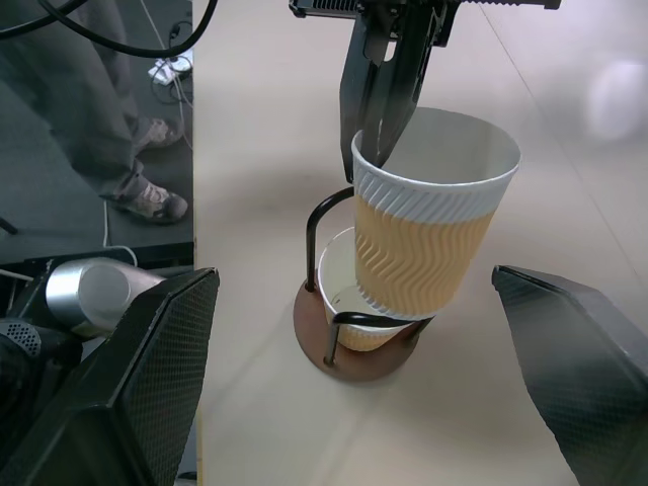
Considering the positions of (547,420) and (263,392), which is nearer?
(547,420)

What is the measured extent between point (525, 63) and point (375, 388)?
456 mm

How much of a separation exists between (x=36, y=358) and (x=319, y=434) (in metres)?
0.261

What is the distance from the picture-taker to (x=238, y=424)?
29.1 cm

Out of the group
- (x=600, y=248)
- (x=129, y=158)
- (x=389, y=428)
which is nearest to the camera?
(x=389, y=428)

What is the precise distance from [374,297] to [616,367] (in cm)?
14.4

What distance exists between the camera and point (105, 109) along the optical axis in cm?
96.4

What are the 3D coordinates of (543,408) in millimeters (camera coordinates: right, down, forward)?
(46, 34, 80)

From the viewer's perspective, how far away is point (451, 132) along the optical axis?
19.1cm

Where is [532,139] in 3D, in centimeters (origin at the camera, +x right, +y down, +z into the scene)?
(23.8, -11.6, 44.2)

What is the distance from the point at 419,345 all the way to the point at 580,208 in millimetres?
229

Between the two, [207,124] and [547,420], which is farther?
[207,124]

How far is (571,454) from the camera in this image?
72 millimetres

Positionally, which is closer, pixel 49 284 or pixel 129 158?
pixel 49 284

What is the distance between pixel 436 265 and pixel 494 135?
64 millimetres

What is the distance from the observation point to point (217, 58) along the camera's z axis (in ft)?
1.592

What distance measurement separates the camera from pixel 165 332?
0.231 feet

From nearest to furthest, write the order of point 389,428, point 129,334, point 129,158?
point 129,334, point 389,428, point 129,158

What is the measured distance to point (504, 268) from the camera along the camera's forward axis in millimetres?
99

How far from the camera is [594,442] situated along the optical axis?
6.7 cm

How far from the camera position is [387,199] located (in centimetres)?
15.8

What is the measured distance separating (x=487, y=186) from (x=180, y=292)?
117mm

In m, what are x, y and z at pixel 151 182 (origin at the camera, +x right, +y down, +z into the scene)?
(-0.531, -0.190, 1.256)
